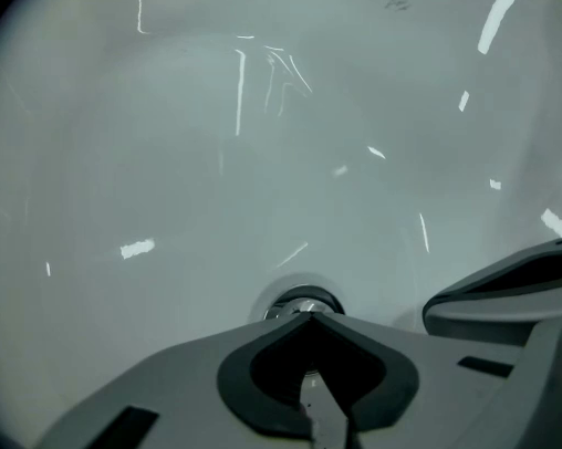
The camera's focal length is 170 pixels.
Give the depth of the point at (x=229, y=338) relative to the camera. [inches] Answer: 2.8 in
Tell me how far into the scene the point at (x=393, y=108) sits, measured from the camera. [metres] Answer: 0.173 m
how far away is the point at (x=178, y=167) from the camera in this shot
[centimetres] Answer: 14.2 cm
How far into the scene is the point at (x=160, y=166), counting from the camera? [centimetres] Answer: 14.1 cm
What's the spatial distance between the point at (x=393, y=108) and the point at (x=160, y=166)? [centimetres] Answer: 28.6 cm
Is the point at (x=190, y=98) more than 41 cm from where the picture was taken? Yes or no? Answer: No
